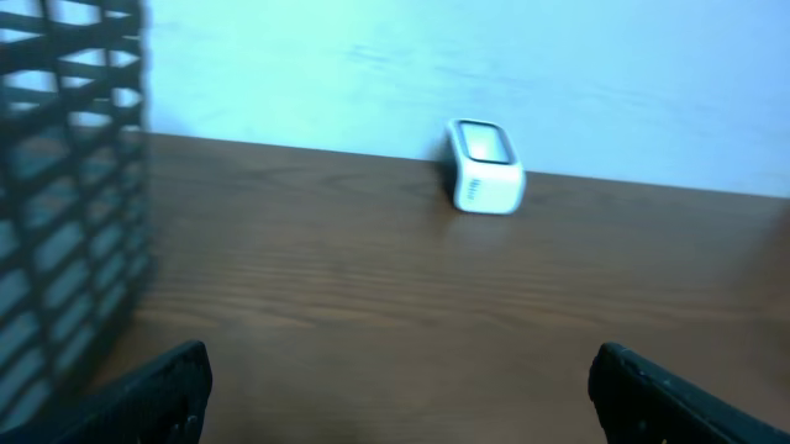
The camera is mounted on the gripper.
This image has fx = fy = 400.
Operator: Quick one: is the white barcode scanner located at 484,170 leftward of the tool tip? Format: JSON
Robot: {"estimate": false}
